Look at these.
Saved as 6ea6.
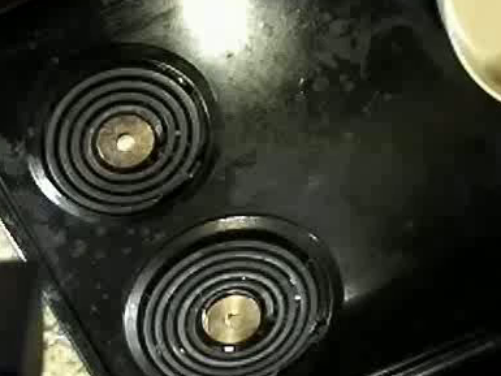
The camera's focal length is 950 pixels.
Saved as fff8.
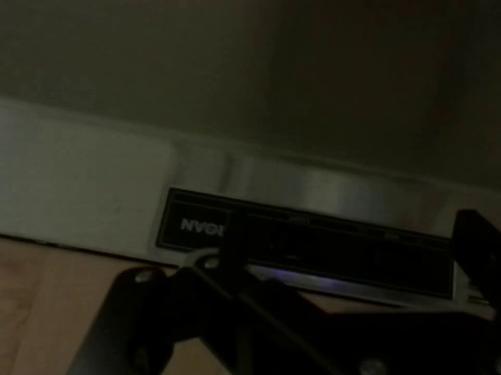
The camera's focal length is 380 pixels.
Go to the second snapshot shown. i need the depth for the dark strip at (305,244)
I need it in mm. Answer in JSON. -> {"answer_mm": 187}
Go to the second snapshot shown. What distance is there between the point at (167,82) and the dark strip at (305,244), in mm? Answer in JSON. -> {"answer_mm": 100}
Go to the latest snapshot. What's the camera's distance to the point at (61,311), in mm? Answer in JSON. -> {"answer_mm": 182}
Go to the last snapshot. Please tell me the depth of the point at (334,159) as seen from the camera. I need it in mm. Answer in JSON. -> {"answer_mm": 195}
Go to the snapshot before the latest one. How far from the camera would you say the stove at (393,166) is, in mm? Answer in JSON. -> {"answer_mm": 956}
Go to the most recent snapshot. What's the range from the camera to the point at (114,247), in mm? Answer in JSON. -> {"answer_mm": 187}
